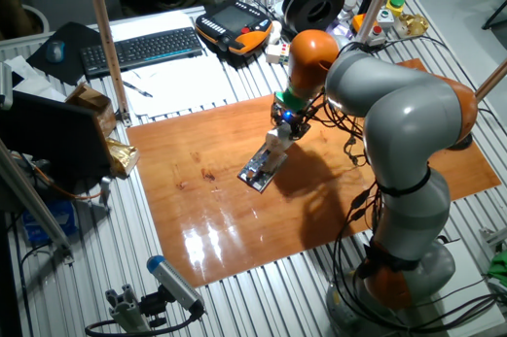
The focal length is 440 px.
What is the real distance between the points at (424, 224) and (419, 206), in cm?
4.8
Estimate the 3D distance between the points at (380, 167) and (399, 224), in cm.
15.1
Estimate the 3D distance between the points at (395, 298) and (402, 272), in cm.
6.8
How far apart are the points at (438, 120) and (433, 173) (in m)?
0.124
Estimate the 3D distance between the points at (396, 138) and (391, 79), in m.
0.178
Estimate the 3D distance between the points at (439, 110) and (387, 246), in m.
0.313
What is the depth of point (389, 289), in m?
0.948
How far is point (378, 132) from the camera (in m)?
0.787
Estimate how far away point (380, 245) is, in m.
0.948
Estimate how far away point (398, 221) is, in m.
0.900
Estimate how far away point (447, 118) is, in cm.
77.0
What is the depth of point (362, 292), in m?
1.003
